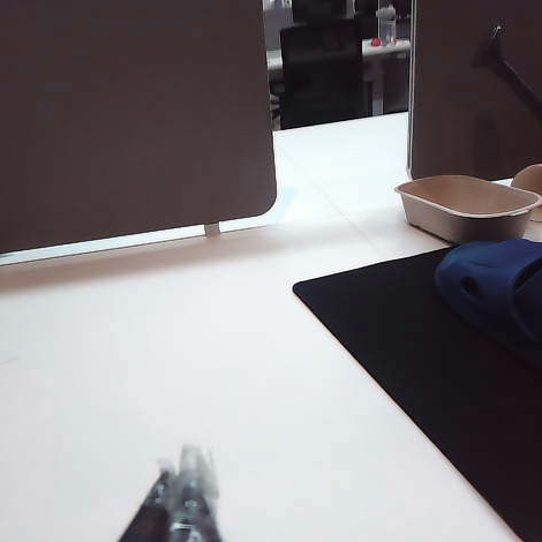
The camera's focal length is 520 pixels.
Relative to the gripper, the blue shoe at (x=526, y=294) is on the right.
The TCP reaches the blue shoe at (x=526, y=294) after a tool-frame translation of 23.6 cm to the right, 14.6 cm down and 28.5 cm forward.
